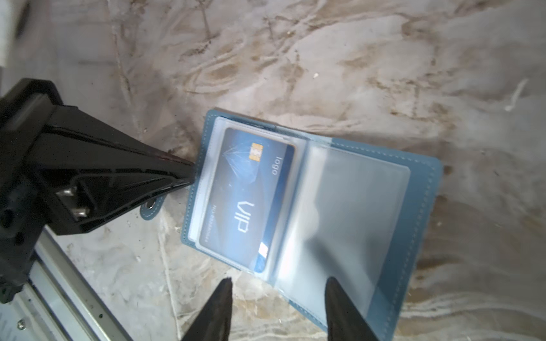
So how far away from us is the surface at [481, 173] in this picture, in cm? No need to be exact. 12cm
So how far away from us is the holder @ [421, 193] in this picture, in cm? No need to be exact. 11cm
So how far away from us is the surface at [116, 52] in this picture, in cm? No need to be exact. 21cm
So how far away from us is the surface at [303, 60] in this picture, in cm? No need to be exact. 15cm
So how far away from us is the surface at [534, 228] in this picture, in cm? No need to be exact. 11cm
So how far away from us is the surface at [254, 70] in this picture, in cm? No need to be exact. 16cm
